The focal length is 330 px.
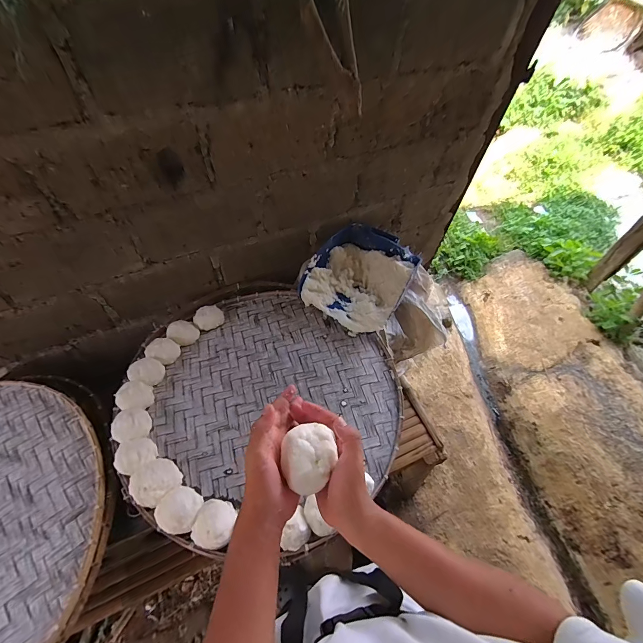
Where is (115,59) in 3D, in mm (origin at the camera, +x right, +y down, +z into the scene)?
(-333, -420, 552)

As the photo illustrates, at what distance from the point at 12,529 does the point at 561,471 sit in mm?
1798

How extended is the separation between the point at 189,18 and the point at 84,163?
31.2 cm

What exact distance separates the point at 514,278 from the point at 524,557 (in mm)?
1402

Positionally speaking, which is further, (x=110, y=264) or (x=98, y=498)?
(x=110, y=264)

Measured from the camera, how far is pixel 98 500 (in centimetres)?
65.9

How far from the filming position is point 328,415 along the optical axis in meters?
0.431

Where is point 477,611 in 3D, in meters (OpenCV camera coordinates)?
(0.160, 0.298, 0.323)

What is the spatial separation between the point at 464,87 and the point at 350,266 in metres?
0.545

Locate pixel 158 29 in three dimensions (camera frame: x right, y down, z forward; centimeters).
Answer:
(-26.1, -46.4, 54.9)

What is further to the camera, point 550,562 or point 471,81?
point 550,562

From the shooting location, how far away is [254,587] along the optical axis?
0.325 meters

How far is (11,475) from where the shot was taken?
69.3cm

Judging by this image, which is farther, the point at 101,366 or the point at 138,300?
the point at 101,366

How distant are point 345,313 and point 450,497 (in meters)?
0.913

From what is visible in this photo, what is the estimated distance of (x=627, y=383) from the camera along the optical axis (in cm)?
157.3

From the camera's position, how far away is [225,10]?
562 millimetres

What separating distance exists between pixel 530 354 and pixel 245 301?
1444mm

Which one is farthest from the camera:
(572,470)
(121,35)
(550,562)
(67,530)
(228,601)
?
(572,470)

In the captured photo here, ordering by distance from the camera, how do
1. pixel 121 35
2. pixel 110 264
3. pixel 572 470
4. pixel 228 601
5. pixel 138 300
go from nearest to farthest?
1. pixel 228 601
2. pixel 121 35
3. pixel 110 264
4. pixel 138 300
5. pixel 572 470

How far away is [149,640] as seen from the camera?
0.974m

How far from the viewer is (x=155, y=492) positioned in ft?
2.121

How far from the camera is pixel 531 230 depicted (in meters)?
2.124
